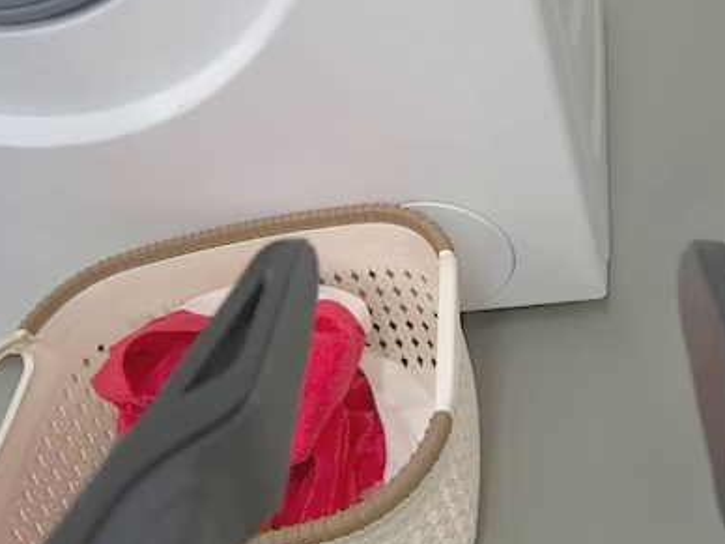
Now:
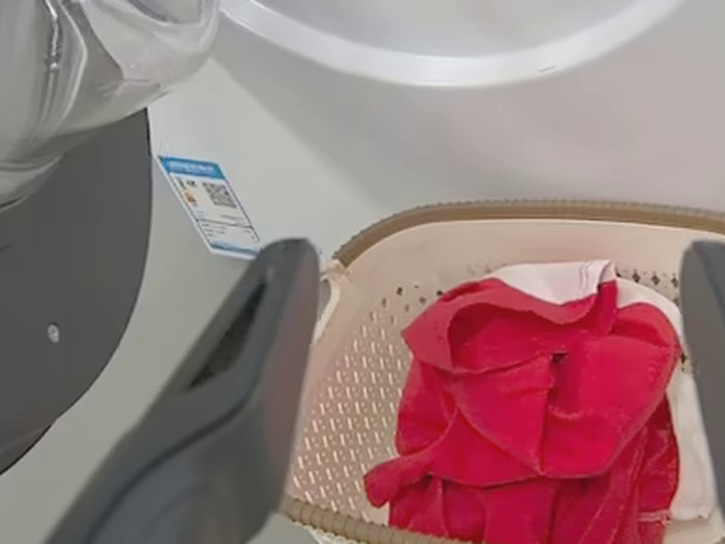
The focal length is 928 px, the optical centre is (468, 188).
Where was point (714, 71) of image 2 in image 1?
[328, 80]
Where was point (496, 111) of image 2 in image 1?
[150, 154]
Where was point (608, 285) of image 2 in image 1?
hidden
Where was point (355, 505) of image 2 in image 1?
out of view
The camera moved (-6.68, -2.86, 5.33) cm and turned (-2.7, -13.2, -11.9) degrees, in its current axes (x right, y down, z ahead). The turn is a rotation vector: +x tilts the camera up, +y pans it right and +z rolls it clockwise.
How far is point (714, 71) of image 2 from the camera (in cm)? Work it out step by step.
Match in image 1: (328, 80)
Lens distortion: small
Corrected for the turn = (328, 80) rotated by (2.7, 13.2, 11.9) degrees = (571, 32)
Disparity in x = 571 − 714 = -143 px
Pixels from centre = 571 − 468 = 103 px
Depth = (focal length × move right − pixels from centre × move ahead) / disparity = (928 × (-6.68) − 103 × 5.33) / (-143) = (-6199.04 − 548.99) / (-143) = -6748.03 / (-143) = 47.2 cm
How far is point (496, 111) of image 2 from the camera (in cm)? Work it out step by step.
Match in image 1: (150, 154)
Lens distortion: small
Corrected for the turn = (150, 154) rotated by (2.7, 13.2, 11.9) degrees = (390, 72)
Disparity in x = 390 − 496 = -106 px
Pixels from centre = 390 − 468 = -78 px
Depth = (focal length × move right − pixels from centre × move ahead) / disparity = (928 × (-6.68) − (-78) × 5.33) / (-106) = (-6199.04 − (-415.74)) / (-106) = -5783.3 / (-106) = 54.6 cm
